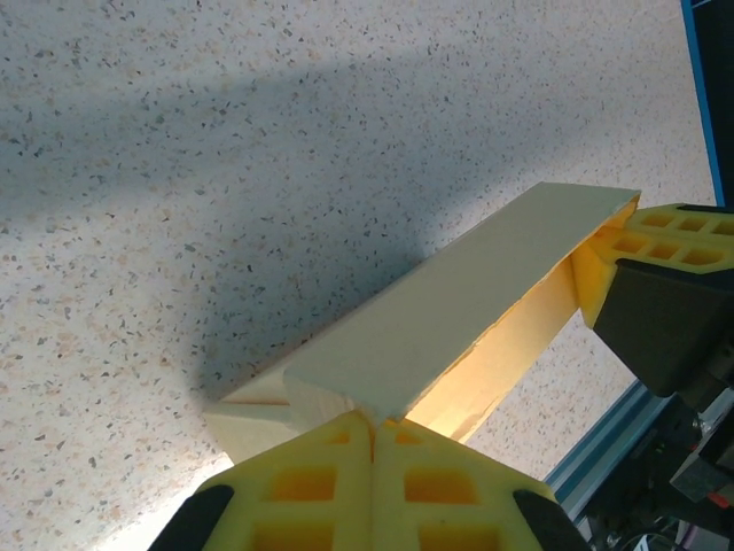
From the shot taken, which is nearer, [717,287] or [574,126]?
[717,287]

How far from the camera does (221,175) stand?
212mm

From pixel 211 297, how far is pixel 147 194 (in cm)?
5.4

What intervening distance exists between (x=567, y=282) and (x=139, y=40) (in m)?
0.215

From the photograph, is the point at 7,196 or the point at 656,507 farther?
the point at 656,507

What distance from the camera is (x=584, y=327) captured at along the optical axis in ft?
1.221

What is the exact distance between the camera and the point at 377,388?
10.2 centimetres

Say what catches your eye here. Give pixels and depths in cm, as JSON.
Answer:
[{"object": "box", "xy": [447, 303], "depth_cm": 13.0}]

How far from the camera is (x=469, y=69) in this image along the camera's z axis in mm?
304

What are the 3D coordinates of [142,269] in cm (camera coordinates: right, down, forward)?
(-9.7, -0.2, 19.3)

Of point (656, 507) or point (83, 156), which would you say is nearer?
point (83, 156)

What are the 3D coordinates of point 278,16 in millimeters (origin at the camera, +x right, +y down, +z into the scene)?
(-46, -133, 229)

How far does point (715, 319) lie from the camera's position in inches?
5.37

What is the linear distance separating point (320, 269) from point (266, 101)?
90mm

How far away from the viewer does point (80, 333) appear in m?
0.180

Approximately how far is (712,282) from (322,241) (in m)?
0.169

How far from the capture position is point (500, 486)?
6.4cm

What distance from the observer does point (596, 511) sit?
373 mm
